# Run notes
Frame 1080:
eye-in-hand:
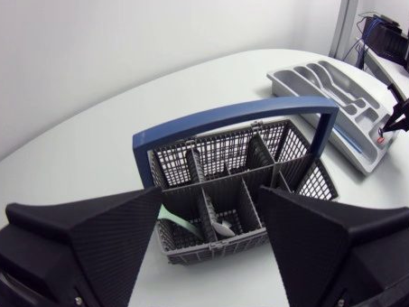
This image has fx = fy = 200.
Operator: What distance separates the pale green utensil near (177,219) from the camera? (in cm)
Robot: about 23.5 cm
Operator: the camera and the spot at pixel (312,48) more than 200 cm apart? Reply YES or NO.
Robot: NO
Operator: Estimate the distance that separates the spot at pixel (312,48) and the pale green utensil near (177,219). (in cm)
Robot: about 117.8 cm
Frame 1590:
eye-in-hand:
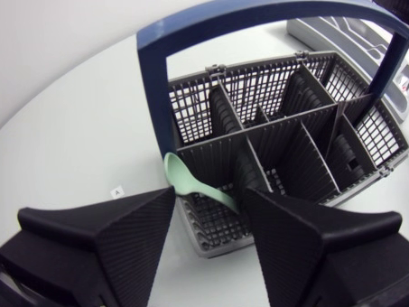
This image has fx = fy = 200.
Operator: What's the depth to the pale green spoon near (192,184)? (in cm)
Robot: about 13.9 cm
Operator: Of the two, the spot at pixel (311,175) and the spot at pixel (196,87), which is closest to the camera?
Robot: the spot at pixel (311,175)
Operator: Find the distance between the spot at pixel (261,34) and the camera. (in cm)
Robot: about 40.3 cm
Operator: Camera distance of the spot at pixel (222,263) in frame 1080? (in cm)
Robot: about 27.9 cm
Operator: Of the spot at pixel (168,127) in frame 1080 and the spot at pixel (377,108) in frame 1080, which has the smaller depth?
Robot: the spot at pixel (168,127) in frame 1080
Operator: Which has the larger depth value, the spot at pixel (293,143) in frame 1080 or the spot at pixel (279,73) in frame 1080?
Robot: the spot at pixel (279,73) in frame 1080
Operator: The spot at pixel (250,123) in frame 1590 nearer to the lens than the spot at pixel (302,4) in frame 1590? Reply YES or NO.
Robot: NO
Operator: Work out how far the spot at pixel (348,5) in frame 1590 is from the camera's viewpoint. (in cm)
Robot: about 5.9 cm
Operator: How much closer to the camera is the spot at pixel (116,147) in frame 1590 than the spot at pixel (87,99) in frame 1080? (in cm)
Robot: 24.8 cm
